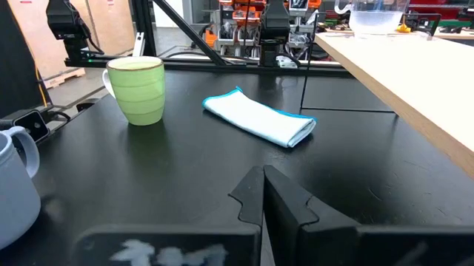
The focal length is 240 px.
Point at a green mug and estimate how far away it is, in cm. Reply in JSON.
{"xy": [134, 73], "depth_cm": 37.5}
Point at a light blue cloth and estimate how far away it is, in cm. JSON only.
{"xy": [284, 128], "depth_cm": 41.6}
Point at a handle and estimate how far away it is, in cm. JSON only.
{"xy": [17, 131], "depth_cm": 25.0}
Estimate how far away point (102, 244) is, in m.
0.03
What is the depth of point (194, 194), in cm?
29.6
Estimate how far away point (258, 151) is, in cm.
37.4
